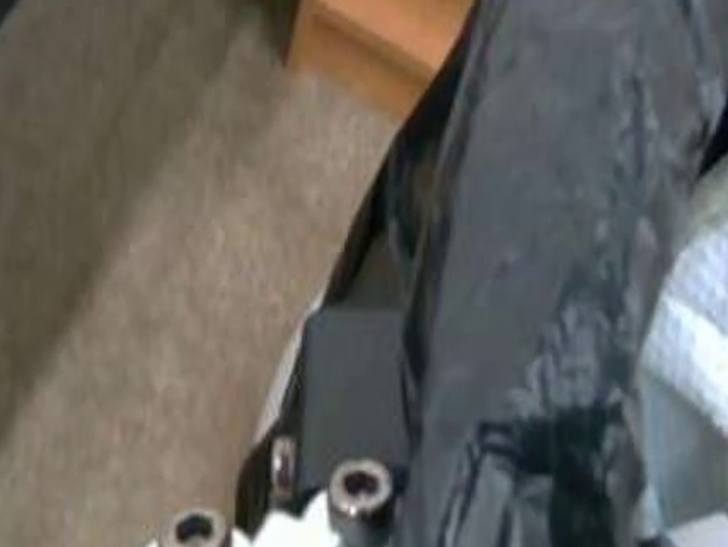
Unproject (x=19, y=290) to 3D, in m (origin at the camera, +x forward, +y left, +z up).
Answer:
(0.580, 0.242, -0.009)

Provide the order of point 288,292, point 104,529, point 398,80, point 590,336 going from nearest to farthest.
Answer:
1. point 590,336
2. point 104,529
3. point 288,292
4. point 398,80

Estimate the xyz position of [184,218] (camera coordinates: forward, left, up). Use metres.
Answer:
(0.647, 0.139, 0.032)

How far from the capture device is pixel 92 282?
600mm

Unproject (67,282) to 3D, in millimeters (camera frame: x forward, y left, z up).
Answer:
(595, 213, -5)

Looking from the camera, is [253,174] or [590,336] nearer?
[590,336]

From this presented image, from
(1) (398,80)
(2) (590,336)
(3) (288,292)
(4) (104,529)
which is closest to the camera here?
(2) (590,336)

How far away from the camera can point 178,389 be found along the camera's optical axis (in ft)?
1.91

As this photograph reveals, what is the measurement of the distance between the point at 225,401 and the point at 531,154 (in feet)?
1.73

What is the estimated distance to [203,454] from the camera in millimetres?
569

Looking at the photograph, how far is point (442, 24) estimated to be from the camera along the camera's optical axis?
73.2cm

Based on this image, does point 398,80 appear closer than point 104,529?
No

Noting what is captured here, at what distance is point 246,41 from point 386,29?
0.13 meters

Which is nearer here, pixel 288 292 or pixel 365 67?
pixel 288 292

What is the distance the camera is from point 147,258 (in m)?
0.62

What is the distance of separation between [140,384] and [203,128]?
0.611 feet

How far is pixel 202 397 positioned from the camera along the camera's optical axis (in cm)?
58.6

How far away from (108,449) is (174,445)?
0.04 meters

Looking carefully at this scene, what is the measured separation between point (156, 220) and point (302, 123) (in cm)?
15.2

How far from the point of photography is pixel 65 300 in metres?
0.59

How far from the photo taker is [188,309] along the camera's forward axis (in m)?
0.61

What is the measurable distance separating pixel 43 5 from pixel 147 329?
0.828ft

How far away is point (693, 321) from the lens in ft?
0.65
